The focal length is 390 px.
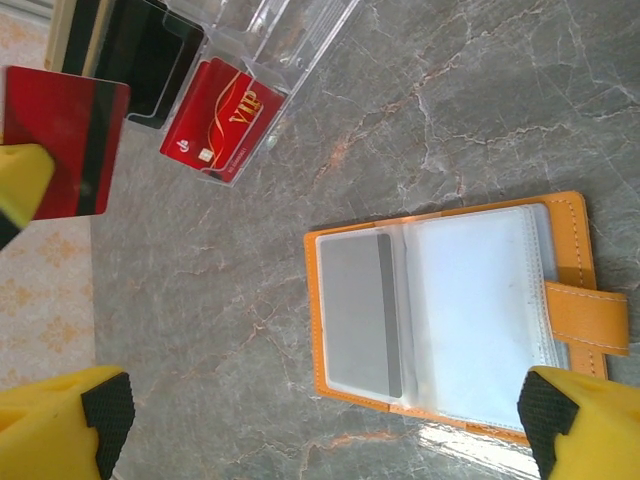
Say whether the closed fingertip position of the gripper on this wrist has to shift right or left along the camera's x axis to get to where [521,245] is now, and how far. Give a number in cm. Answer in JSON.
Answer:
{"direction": "right", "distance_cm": 7.9}

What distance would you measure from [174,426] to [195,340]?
0.116 m

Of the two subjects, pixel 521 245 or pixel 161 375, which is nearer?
pixel 521 245

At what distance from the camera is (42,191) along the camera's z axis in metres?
0.194

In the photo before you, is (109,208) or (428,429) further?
(109,208)

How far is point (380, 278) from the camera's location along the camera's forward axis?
0.210 meters

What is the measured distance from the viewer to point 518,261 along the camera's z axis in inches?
6.19

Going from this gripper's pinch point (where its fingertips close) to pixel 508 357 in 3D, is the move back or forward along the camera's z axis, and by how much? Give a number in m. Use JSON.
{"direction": "forward", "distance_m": 0.069}

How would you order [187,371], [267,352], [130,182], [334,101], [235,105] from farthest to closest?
1. [130,182]
2. [187,371]
3. [267,352]
4. [235,105]
5. [334,101]

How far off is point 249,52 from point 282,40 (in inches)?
1.11

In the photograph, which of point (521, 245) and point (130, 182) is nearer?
point (521, 245)

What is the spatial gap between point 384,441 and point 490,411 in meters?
0.077

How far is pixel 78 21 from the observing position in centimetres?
24.6

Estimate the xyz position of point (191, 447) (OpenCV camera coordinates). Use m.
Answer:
(-0.134, 0.212, 0.390)

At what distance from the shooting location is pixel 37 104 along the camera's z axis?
183mm

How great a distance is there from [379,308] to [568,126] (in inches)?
4.75

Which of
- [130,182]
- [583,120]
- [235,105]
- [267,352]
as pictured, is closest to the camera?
[583,120]

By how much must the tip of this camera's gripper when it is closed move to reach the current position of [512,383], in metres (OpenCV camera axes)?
(0.078, 0.026, 0.069)

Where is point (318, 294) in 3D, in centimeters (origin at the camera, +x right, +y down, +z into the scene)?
(-0.4, 3.7, 25.4)

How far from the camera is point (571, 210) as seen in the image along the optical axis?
150mm

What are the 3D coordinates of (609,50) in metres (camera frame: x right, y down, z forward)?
(0.107, -0.070, 0.146)

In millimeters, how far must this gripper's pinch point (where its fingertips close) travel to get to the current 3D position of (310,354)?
177

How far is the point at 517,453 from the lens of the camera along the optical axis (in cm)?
17.1

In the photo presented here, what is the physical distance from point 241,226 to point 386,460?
19.7 cm

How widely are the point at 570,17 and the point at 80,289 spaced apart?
2.378 feet

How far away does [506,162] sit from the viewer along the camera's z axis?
0.172m

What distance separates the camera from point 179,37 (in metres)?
0.258
